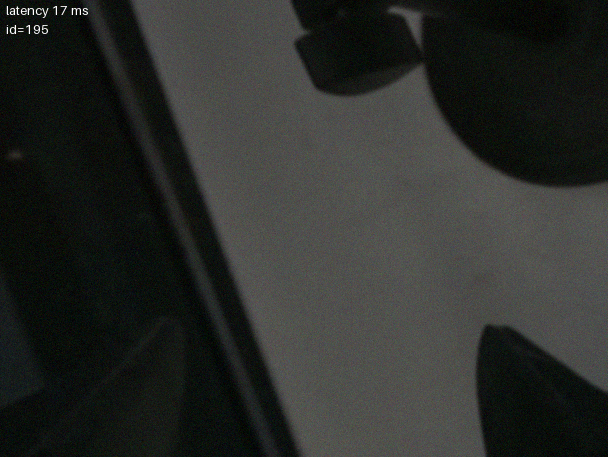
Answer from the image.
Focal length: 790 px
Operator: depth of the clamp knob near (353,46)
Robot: 0.167 m
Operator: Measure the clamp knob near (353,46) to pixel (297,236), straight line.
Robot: 0.211 m
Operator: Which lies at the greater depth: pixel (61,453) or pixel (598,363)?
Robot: pixel (598,363)
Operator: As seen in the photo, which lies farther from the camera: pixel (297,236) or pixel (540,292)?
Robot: pixel (297,236)
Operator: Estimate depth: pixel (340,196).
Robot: 0.356 m
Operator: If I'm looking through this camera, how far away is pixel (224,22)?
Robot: 0.373 m
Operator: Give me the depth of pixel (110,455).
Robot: 0.105 m
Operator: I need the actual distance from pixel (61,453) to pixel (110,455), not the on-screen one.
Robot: 0.019 m
